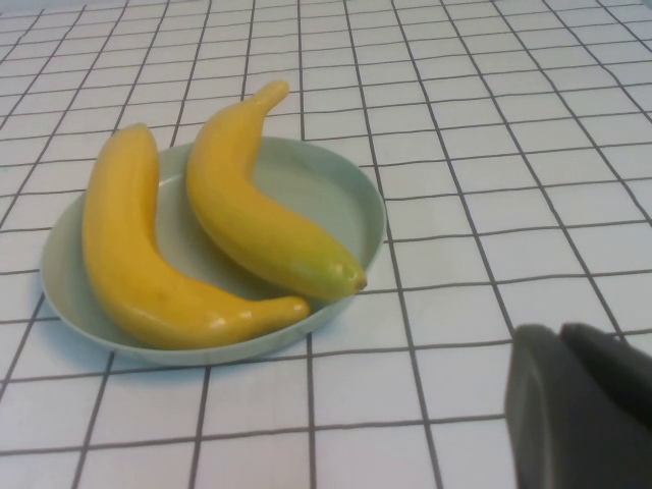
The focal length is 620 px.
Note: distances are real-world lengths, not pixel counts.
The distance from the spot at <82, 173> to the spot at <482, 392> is 322 mm.
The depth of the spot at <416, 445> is 258 mm.
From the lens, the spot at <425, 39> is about 588 mm away.
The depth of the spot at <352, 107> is 495 mm.
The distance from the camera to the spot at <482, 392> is 276 mm.
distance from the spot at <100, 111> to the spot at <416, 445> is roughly 403 mm
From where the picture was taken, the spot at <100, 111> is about 524 mm away.
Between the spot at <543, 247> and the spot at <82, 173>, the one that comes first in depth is the spot at <543, 247>.
